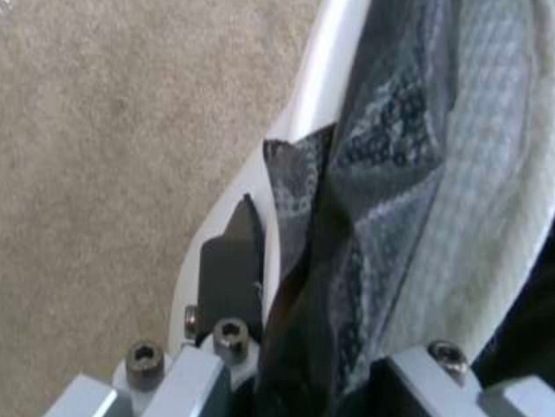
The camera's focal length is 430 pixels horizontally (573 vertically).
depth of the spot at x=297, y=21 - 61.8 cm.
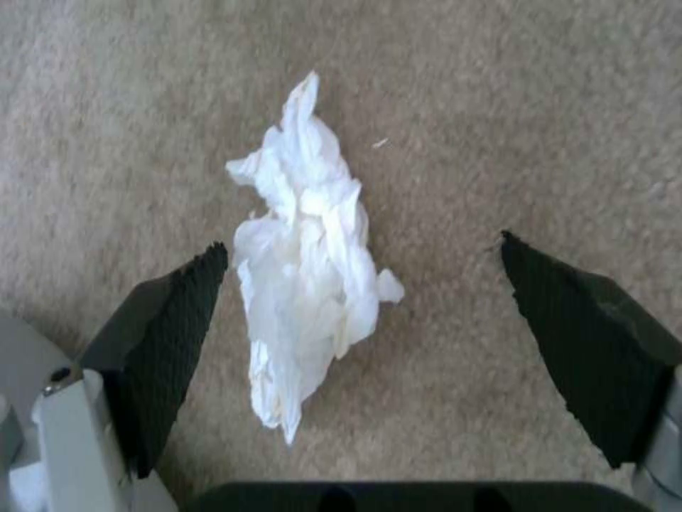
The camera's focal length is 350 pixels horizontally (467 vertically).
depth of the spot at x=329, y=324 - 13.5 cm.
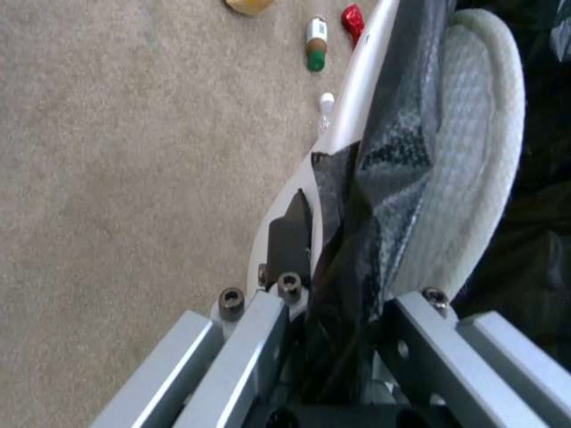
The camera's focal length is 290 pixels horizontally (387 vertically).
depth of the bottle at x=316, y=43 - 68.7 cm.
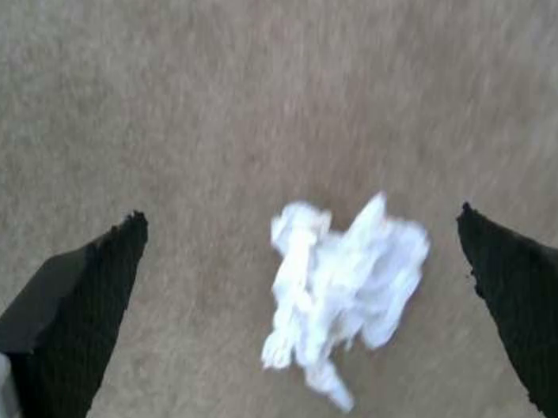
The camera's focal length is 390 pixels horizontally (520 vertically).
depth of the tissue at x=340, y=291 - 21.0 cm.
